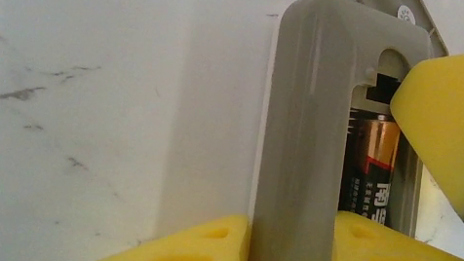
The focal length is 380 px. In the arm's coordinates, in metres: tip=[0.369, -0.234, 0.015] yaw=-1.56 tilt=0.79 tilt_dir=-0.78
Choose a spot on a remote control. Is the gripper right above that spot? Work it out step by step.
Remote control: at (309, 135)
Where the gripper would land: (287, 233)
Error right in the picture: about -0.002 m
Error up in the picture: about 0.025 m
Picture right, in the arm's axes = (cos(yaw), sin(yaw)) = (cos(-1.56), sin(-1.56)) = (0.011, -1.000)
Picture up, in the arm's axes = (-sin(yaw), cos(yaw)) = (1.000, 0.011)
Move = error right * picture right + error up * picture up = -0.002 * (0.011, -1.000) + 0.025 * (1.000, 0.011) = (0.025, 0.002) m
Target = tip + move = (0.369, -0.234) + (0.025, 0.002) = (0.394, -0.232) m
Length of the move = sqrt(0.025^2 + 0.002^2) = 0.025 m
Lined up (within 0.02 m)? 0.025 >= 0.02, so no
